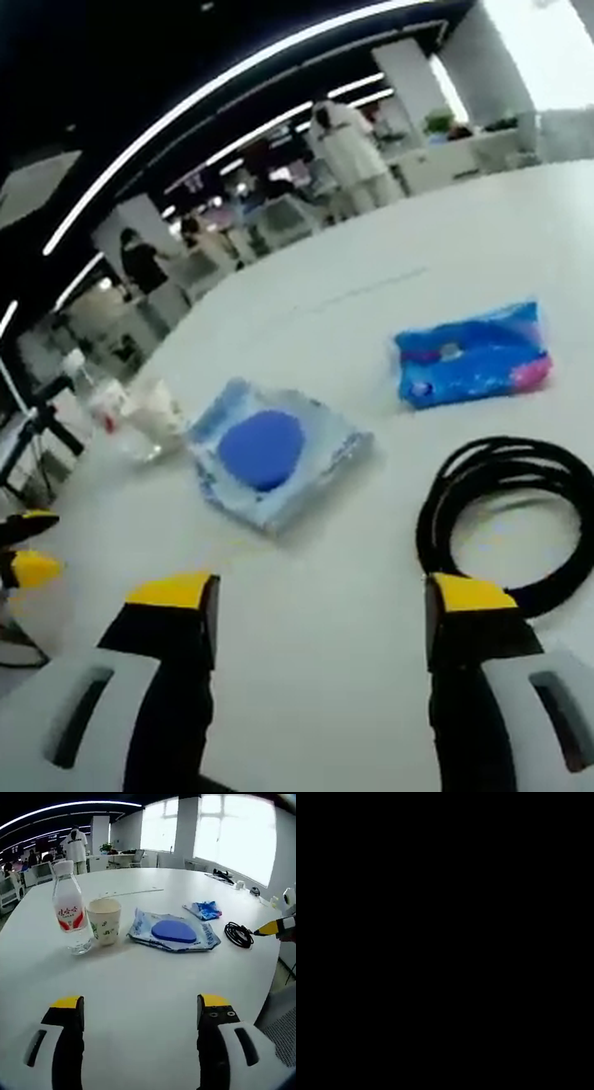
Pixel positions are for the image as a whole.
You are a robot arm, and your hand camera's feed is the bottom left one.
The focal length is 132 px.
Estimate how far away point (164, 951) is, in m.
0.27
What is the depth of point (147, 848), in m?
3.74
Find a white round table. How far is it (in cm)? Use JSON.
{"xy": [143, 978], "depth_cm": 21.7}
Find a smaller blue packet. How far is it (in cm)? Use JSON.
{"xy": [204, 909], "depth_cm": 42.4}
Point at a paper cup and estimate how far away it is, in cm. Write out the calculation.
Location: (103, 920)
Endpoints: (90, 921), (119, 921)
Span in the image = 119 - 90 = 29 px
Actual span ≈ 5.5 cm
Distance = focal length · actual span / span in the image = 132 · 5.5 / 29 = 25.0 cm
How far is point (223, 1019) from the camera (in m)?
0.06
